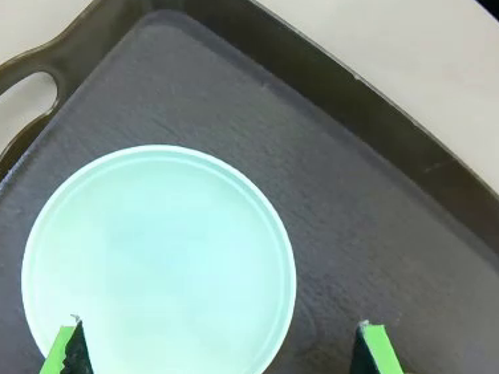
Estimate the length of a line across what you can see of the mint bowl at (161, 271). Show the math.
Real size ≈ 11.8 cm
Edges: (54, 191), (265, 370)
Size in the image = sqrt((265 - 54)^2 + (370 - 191)^2) = 277 px
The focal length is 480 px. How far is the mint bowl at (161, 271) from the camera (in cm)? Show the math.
Distance from the camera = focal length * real size / size in the image = 480 * 11.8 / 277 = 20.4 cm
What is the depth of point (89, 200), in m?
0.206
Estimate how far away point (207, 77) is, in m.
0.266
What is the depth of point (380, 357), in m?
0.113
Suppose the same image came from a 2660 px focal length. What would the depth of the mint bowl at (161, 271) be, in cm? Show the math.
Distance from the camera = focal length * real size / size in the image = 2660 * 11.8 / 277 = 113.3 cm
